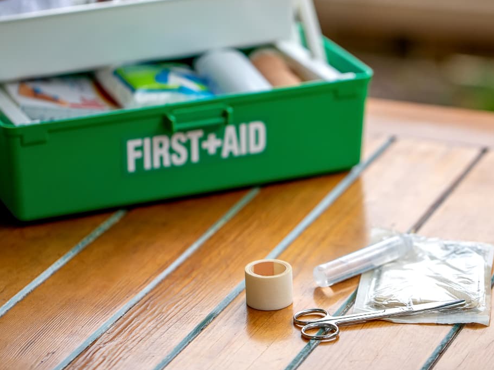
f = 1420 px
<question>Width of the beige tape roll at (269, 284) please.</question>
<answer>Approx. 0.032 meters</answer>
<question>What is the maximum extent of the scissors at (358, 318)?</question>
<answer>Approx. 0.115 meters</answer>
<question>How far back from the lens is the scissors at (358, 318)?</question>
<answer>Approx. 0.964 meters</answer>
<question>Estimate how far from the lens the clear plastic packet at (432, 281) is.</question>
<answer>Approx. 1.006 meters</answer>
<question>What distance is there between the scissors at (358, 318) and the beige tape roll at (269, 284)?</question>
<answer>Approx. 0.065 meters</answer>
